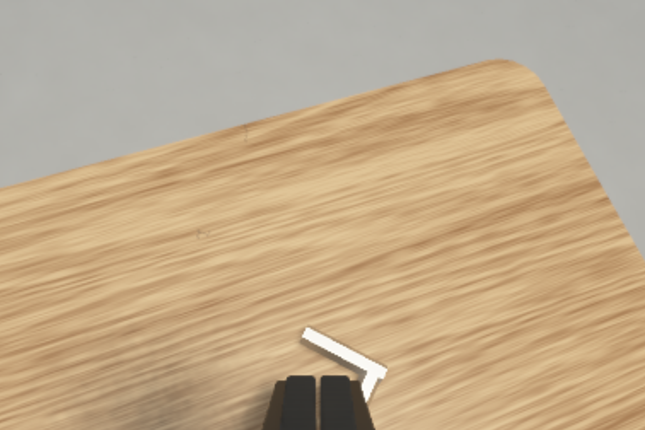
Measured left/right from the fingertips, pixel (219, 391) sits 2.8 cm left.
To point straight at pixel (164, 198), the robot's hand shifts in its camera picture up.
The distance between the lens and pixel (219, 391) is 15.9 cm.
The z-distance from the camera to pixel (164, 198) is 17.6 cm.
